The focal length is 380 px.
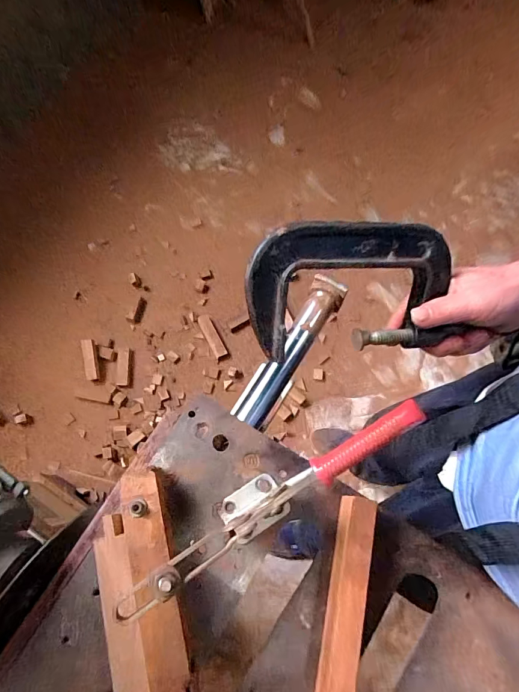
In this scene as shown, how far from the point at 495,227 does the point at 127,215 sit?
1.403 metres

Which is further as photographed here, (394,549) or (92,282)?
(92,282)

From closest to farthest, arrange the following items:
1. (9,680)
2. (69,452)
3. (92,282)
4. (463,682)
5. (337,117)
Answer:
(9,680), (463,682), (69,452), (92,282), (337,117)

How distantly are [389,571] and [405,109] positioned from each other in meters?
2.068

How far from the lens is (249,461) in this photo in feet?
1.352

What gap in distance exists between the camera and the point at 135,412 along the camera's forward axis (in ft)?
4.064

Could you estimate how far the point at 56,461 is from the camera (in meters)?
1.150

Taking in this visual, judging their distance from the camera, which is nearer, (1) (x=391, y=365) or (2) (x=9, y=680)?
(2) (x=9, y=680)

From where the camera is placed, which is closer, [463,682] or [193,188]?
[463,682]

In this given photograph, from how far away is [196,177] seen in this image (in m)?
1.694

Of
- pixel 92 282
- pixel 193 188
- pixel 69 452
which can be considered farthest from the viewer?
pixel 193 188

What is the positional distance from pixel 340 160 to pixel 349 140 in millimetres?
270

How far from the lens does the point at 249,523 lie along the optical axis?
0.291 metres

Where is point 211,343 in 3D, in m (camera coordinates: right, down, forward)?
(-0.177, 0.008, 1.360)

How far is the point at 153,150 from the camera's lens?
1704mm

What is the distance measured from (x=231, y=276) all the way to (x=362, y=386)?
0.620 m

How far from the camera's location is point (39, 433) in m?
1.191

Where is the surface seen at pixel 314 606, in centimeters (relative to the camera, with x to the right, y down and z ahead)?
(5.6, 27.3, 36.8)

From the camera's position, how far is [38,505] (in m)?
0.820

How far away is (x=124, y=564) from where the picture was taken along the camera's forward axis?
1.084 feet

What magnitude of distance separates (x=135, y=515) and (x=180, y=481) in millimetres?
69

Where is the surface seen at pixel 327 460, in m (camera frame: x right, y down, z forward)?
(0.053, 0.095, 0.306)

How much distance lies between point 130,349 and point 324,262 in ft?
3.680
